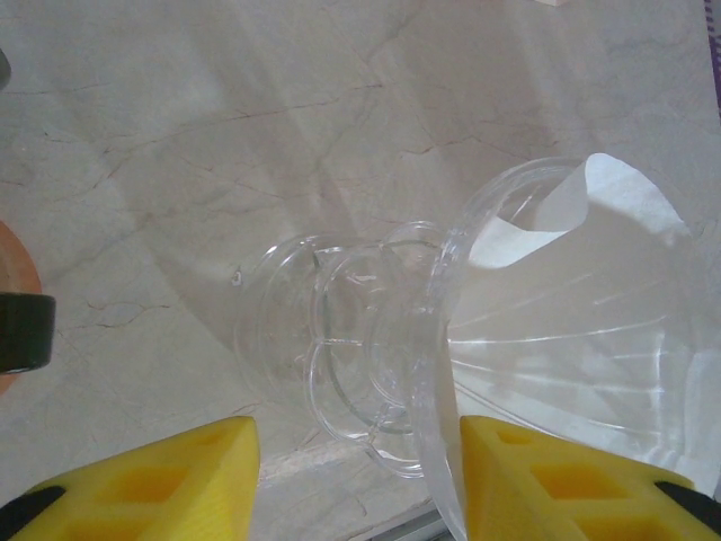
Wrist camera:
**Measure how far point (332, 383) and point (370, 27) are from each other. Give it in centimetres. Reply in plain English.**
The segment joining point (332, 383) and point (370, 27) has a length of 23.3cm.

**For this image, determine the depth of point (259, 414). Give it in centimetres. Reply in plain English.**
Point (259, 414) is at a depth of 24.2cm.

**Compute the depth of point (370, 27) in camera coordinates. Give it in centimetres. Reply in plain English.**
Measured from the camera, point (370, 27) is 29.3cm away.

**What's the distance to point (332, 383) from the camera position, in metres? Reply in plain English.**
The depth of point (332, 383) is 0.263m.

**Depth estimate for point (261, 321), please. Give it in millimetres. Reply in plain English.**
In this image, the depth of point (261, 321) is roughly 246mm.

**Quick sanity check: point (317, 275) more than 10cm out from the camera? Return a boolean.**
true

